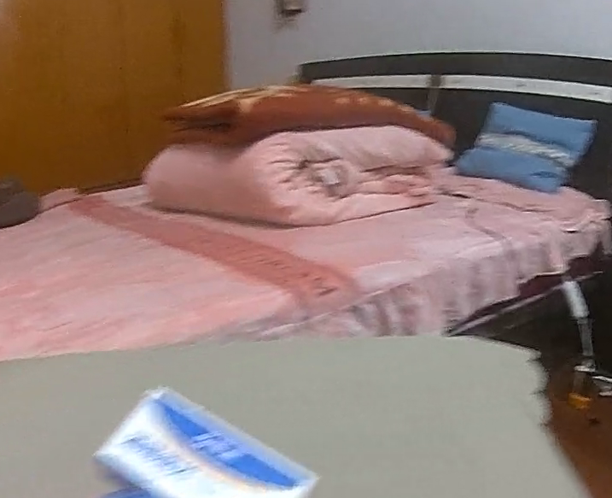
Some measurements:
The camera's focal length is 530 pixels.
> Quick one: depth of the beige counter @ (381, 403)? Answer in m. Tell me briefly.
The beige counter @ (381, 403) sits about 0.40 meters away.
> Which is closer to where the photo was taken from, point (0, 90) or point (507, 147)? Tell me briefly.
Point (507, 147) is closer to the camera.
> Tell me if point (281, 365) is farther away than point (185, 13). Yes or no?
no
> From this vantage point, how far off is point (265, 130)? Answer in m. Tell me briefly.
Point (265, 130) sits about 1.17 meters away.
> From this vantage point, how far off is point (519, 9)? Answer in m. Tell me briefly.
Approximately 1.87 meters.
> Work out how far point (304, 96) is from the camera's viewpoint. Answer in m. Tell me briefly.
Roughly 1.24 meters.
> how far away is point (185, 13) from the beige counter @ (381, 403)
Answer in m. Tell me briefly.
3.47 meters or so.
